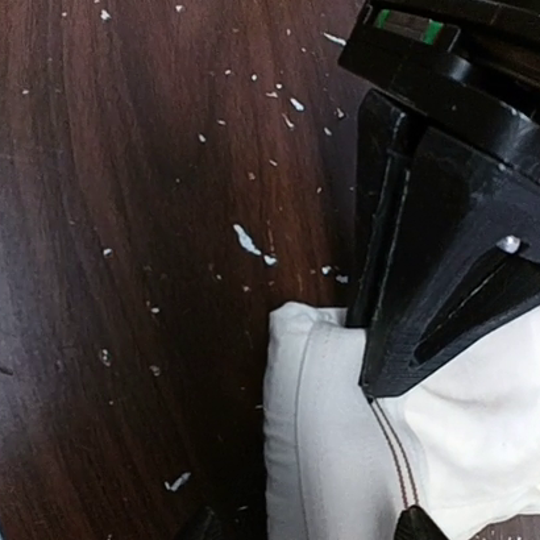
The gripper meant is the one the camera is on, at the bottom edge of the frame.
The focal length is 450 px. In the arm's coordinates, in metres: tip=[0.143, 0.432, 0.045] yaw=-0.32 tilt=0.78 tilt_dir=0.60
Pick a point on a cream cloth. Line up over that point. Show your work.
Cream cloth: pixel (487, 444)
Spot straight below the gripper: (244, 494)
Error right in the picture ≈ 0.095 m
Error up in the picture ≈ 0.005 m
Picture right, in the arm's axes = (cos(yaw), sin(yaw)) = (cos(-0.32), sin(-0.32)) = (0.949, -0.315)
Picture up, in the arm's axes = (-sin(yaw), cos(yaw)) = (0.315, 0.949)
Move = error right × picture right + error up × picture up = 0.095 × (0.949, -0.315) + 0.005 × (0.315, 0.949) = (0.092, -0.025) m
New position = tip + move = (0.143, 0.432) + (0.092, -0.025) = (0.235, 0.407) m
Distance to move = √(0.092² + (-0.025)²) = 0.095 m
Already lined up (within 0.02 m)? 0.095 ≥ 0.02, so no
